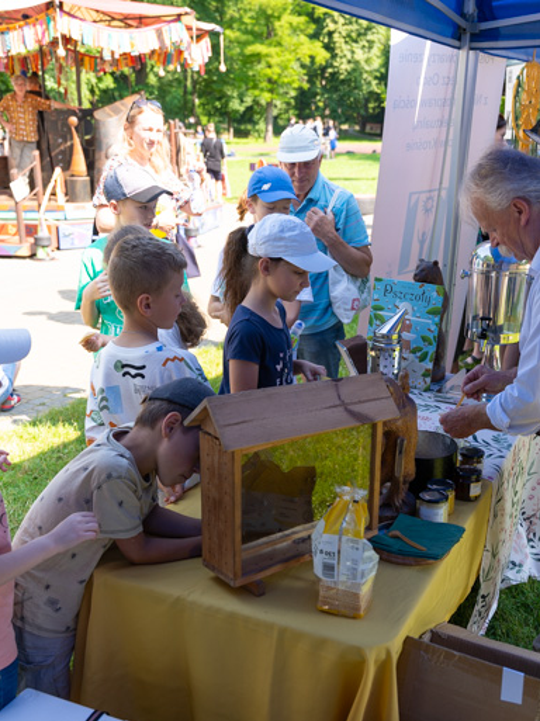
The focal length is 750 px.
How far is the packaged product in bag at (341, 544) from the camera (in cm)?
168.1
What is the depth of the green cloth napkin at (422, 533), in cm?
201.6
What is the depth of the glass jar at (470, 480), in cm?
236.7
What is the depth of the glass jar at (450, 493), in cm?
222.3
